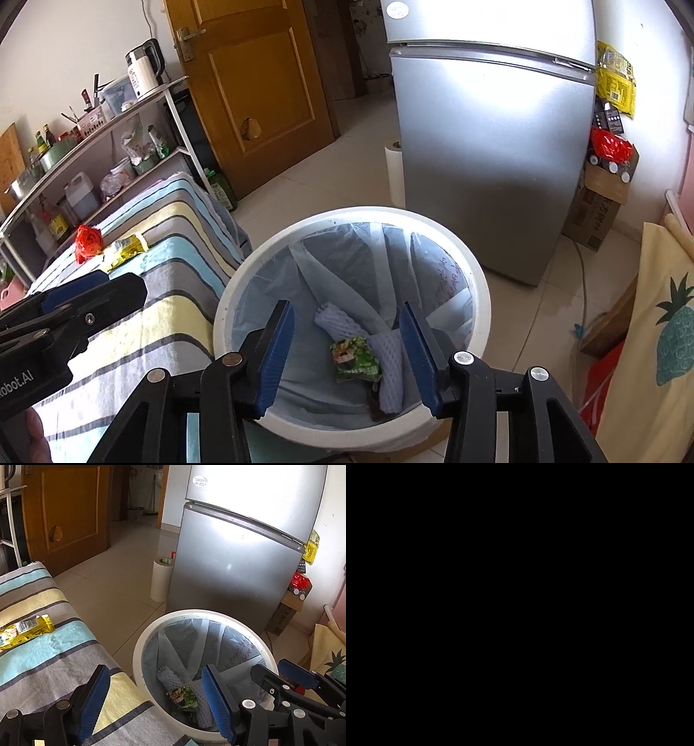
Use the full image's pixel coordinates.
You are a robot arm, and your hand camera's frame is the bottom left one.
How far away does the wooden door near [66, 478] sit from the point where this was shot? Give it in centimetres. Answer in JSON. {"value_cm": 86.4}
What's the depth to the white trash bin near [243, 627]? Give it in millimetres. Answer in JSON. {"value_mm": 333}
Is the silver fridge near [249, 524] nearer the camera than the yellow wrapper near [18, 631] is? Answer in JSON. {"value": false}
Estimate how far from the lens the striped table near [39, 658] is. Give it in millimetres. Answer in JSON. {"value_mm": 166}
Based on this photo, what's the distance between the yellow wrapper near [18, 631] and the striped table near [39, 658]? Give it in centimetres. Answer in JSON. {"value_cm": 4.4}
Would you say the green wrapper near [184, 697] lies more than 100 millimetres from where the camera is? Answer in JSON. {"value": true}
